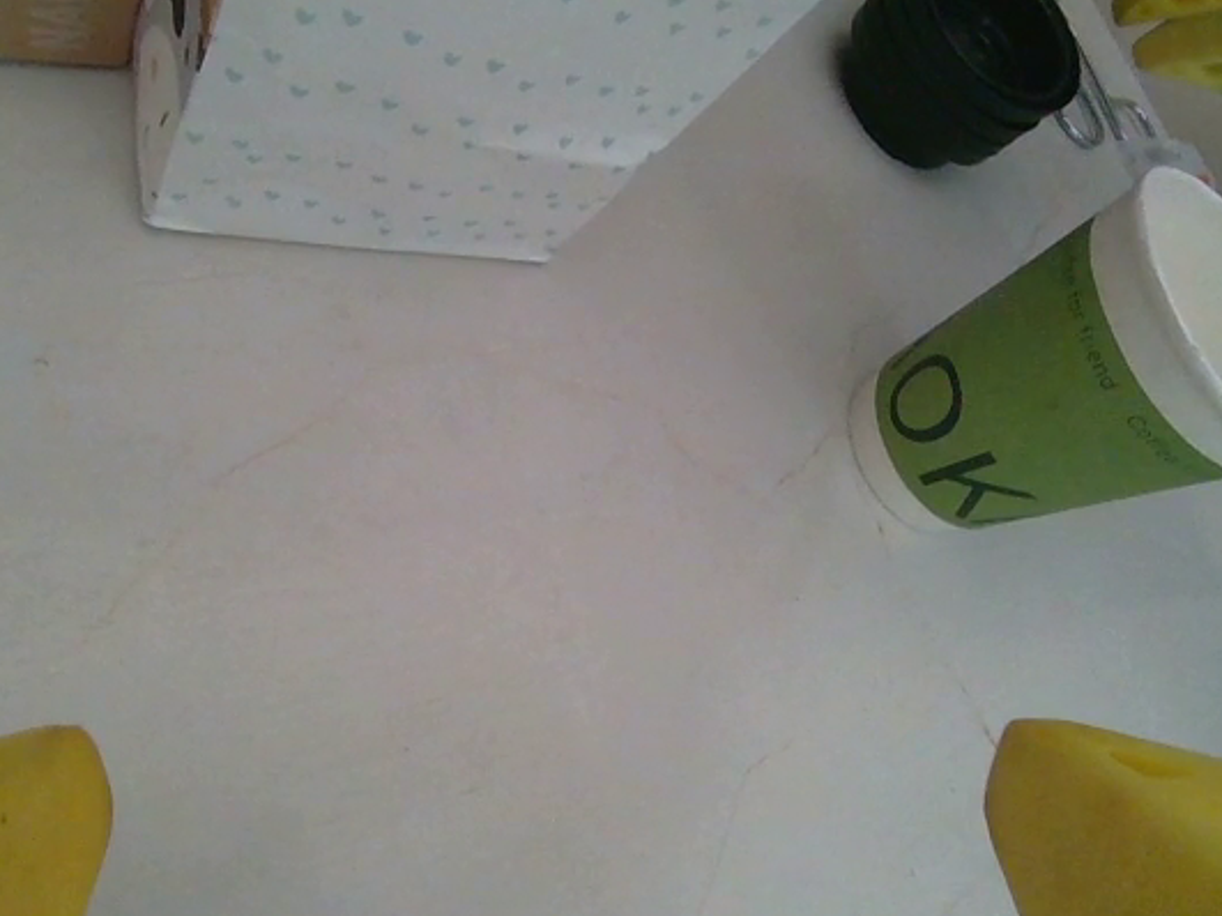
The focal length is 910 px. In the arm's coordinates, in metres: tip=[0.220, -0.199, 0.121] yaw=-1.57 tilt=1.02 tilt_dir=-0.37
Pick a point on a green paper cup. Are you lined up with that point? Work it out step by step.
Green paper cup: at (1098, 378)
Spot straight below the gripper: (266, 828)
Error right in the image ≈ 0.177 m
Error up in the image ≈ 0.106 m
Image right, in the arm's axes = (cos(yaw), sin(yaw)) = (cos(-1.57), sin(-1.57)) = (0.001, -1.000)
Image up, in the arm's axes = (-sin(yaw), cos(yaw)) = (1.000, 0.001)
Move = error right × image right + error up × image up = 0.177 × (0.001, -1.000) + 0.106 × (1.000, 0.001) = (0.106, -0.177) m
Goal = tip + move = (0.220, -0.199) + (0.106, -0.177) = (0.326, -0.376) m
Length of the move = √(0.106² + (-0.177)²) = 0.206 m
Lined up (within 0.02 m)? 0.206 ≥ 0.02, so no
